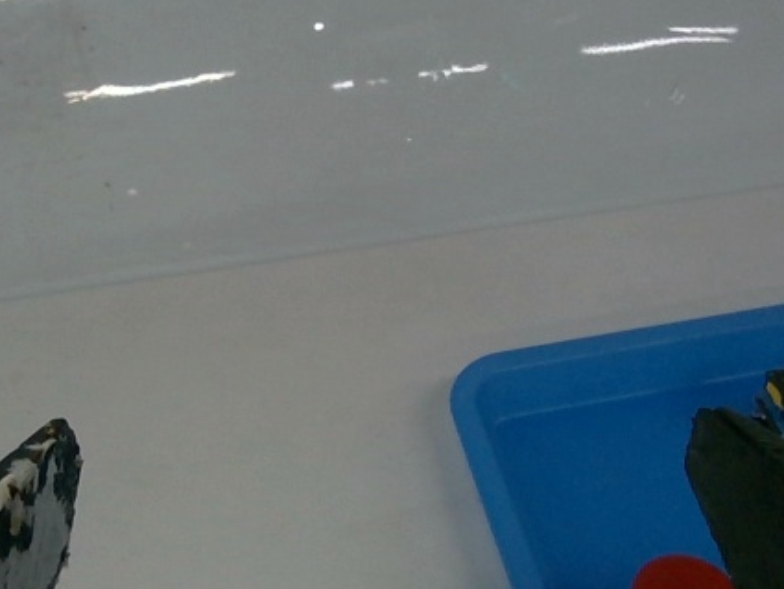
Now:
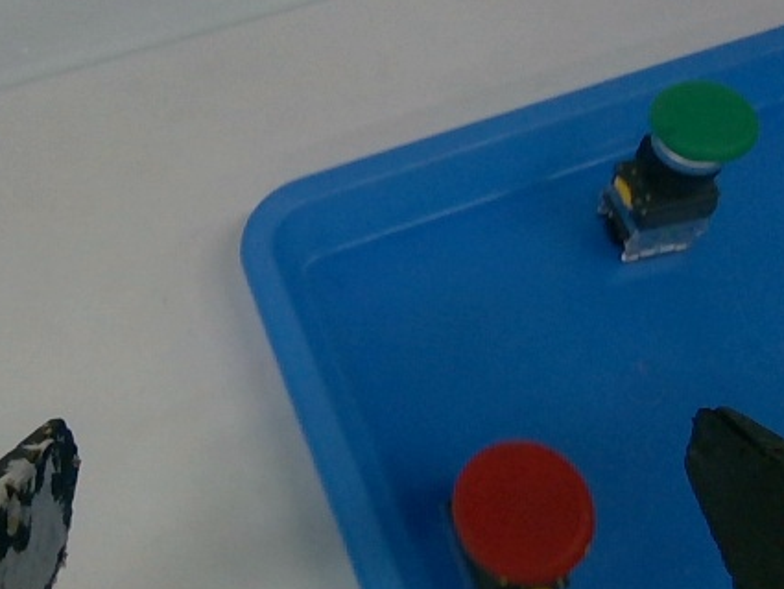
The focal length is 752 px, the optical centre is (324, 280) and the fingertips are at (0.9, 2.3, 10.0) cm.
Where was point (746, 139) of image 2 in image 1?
out of view
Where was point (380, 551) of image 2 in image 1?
out of view
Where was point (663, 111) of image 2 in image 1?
out of view
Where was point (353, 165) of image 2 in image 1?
[540, 348]
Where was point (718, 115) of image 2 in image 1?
out of view
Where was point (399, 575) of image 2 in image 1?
out of view
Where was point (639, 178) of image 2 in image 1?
out of view
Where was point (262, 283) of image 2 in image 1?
[467, 430]
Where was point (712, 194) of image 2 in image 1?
out of view
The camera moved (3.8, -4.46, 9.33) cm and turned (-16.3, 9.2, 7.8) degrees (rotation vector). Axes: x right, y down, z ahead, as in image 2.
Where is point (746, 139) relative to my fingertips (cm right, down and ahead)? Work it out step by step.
Match in image 1: out of view, so can't triangulate
Depth by eye ≈ 27.1 cm
Right of the camera ≈ 15.3 cm
Down from the camera ≈ -5.2 cm
Offset = (right, down, depth) − fingertips = (15.3, -5.2, 27.1) − (0.9, 2.3, 10.0) = (14.4, -7.5, 17.1) cm
Would closing now pinch that exact spot? no
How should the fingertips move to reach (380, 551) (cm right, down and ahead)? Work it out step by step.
Match in image 1: out of view, so can't triangulate
Depth by eye ≈ 24.5 cm
Right of the camera = (x − centre x) × depth ÷ focal length = (380 − 324) × 24.5 ÷ 752 = 1.8 cm
Down from the camera = (y − centre y) × depth ÷ focal length = (551 − 280) × 24.5 ÷ 752 = 8.8 cm
Offset = (right, down, depth) − fingertips = (1.8, 8.8, 24.5) − (0.9, 2.3, 10.0) = (0.9, 6.5, 14.5) cm
Would closing now pinch that exact spot? no
